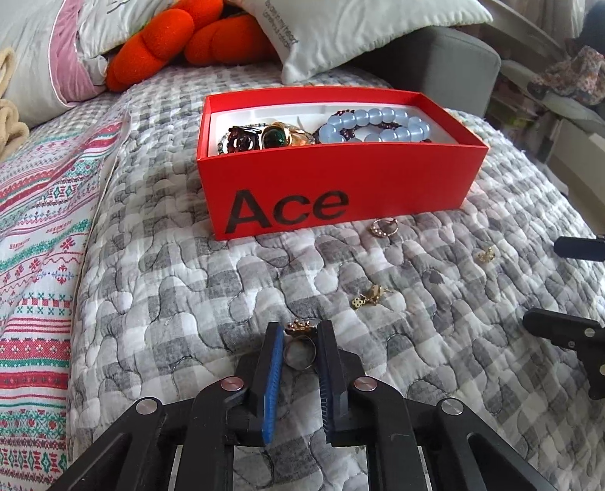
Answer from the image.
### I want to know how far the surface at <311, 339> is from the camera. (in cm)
12.1 centimetres

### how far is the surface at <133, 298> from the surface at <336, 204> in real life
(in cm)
12.7 centimetres

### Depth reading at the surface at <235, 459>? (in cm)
8.4 centimetres

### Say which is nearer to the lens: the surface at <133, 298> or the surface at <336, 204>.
the surface at <133, 298>

